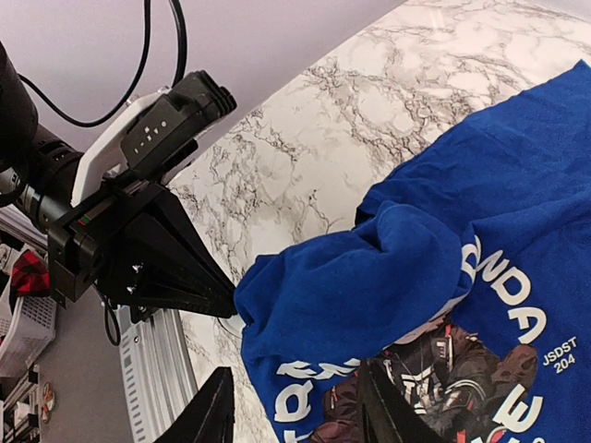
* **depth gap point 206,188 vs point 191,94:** 36 cm
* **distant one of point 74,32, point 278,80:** point 278,80
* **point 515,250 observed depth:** 20 cm
